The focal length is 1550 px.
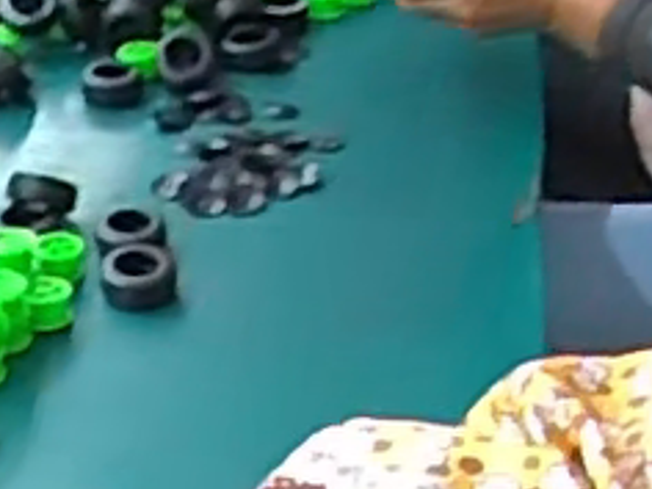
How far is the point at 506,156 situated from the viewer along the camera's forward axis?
3.892 ft

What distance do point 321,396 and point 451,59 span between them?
351 mm

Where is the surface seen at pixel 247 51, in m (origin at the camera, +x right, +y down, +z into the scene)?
(-0.068, -0.167, 1.348)

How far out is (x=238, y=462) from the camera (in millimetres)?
996

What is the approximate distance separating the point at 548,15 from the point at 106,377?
507 millimetres

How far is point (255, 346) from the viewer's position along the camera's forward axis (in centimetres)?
106.6

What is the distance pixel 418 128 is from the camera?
1222 millimetres

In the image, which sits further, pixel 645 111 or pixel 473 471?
pixel 645 111

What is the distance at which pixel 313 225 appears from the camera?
3.694ft

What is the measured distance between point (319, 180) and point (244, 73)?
20.5cm

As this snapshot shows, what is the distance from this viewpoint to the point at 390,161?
1.184m

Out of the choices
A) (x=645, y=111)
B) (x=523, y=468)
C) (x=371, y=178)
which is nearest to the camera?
(x=523, y=468)

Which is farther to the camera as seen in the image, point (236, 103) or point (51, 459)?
point (236, 103)

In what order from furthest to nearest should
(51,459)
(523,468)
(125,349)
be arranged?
1. (125,349)
2. (51,459)
3. (523,468)

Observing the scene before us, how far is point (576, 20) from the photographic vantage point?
127.5cm

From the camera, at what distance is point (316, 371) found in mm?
1090

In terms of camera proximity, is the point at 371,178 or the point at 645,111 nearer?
the point at 371,178

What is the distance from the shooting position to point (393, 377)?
1.106 meters

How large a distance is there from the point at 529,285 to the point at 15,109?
1.445ft

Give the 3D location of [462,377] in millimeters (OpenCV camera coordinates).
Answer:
(97, 95, 1125)

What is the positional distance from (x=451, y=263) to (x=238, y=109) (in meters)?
0.240

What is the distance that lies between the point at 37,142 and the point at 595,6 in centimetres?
45.8

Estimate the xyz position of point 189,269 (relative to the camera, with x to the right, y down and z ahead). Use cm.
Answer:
(-9.3, 1.7, 106.1)
